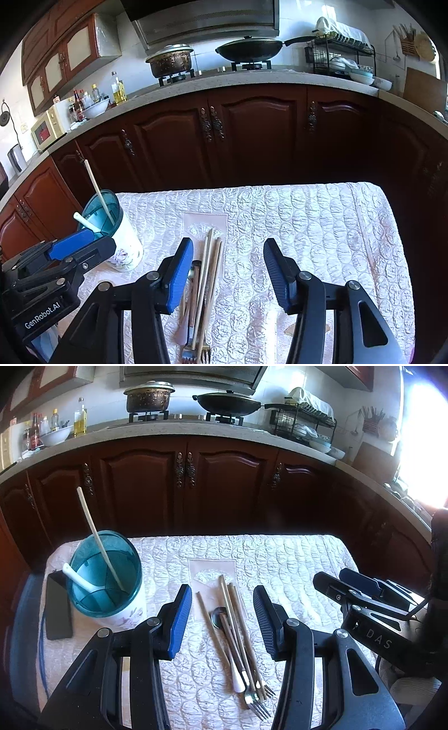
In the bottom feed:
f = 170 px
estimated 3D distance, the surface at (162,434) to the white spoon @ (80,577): 54 cm
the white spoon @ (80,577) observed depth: 18 cm
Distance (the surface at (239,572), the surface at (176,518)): 50 cm
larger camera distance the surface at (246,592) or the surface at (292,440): The surface at (292,440)
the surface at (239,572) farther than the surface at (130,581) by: 14 cm
